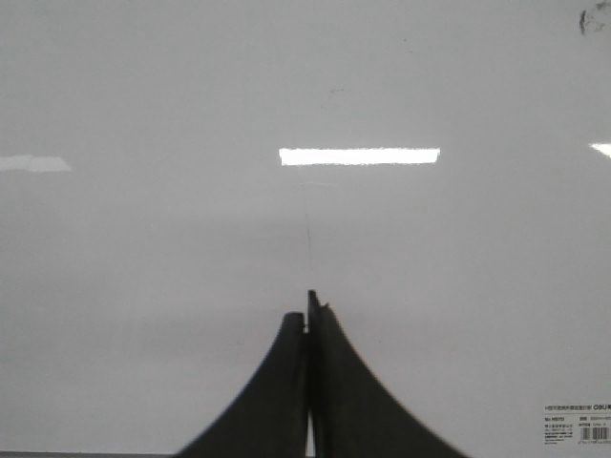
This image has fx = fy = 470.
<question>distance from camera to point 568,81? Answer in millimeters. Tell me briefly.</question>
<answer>Looking through the camera, point 568,81 is about 298 mm away.</answer>
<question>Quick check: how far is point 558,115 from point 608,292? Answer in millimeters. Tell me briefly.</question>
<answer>Straight-line distance, point 558,115 to point 608,292: 117 mm.</answer>
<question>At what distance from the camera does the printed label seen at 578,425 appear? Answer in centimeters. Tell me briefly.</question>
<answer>Looking through the camera, the printed label seen at 578,425 is about 31.0 cm away.</answer>
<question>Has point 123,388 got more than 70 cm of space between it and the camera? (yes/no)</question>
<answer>No</answer>
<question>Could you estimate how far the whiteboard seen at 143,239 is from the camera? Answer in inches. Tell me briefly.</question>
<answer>Looking through the camera, the whiteboard seen at 143,239 is about 12.3 in away.</answer>
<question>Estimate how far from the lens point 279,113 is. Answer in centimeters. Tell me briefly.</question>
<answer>Along the camera's viewing axis, point 279,113 is 30.3 cm out.</answer>
